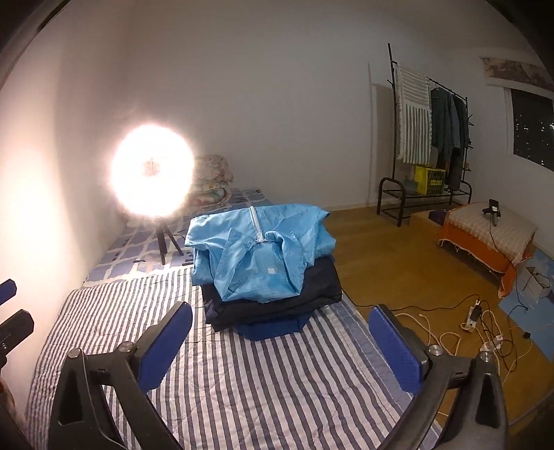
**In the real world, how wide is the garment at (x=256, y=253), in cm? Digits only.**
30.5

**Next, the distance between the garment at (x=256, y=253) and the striped quilt at (x=320, y=386). Measure in cm. Digits only.**
29.3

**What's the range from the camera to the striped quilt at (x=320, y=386), in cm? Digits only.**
31.9

